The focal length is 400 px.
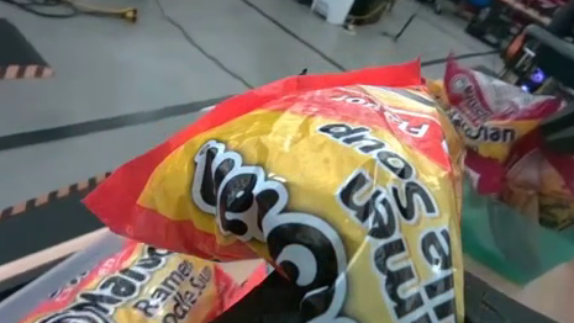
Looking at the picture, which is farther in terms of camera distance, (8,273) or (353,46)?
(353,46)

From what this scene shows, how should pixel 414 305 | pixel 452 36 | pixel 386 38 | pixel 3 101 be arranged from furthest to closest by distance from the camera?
pixel 452 36
pixel 386 38
pixel 3 101
pixel 414 305

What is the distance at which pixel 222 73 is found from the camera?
2301 millimetres

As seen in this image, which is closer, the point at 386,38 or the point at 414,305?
the point at 414,305

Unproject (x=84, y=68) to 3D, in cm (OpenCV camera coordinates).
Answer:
(-89.0, -41.0, 187.8)

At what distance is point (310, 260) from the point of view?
68 mm

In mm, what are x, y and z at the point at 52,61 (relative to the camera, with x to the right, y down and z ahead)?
(-1001, -429, 1835)

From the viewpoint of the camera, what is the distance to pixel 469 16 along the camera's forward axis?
5.067 metres

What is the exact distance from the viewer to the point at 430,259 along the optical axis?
0.224 feet

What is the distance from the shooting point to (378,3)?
402.3 centimetres

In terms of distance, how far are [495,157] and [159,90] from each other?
1830mm

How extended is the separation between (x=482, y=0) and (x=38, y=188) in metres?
5.342

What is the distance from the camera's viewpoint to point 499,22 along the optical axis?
4.742 metres

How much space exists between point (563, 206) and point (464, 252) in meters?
0.094

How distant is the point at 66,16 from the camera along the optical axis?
85.79 inches

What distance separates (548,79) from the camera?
33.40 inches

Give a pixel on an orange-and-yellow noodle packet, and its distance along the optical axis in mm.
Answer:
(335, 191), 70 mm

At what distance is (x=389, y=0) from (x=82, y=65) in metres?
3.278
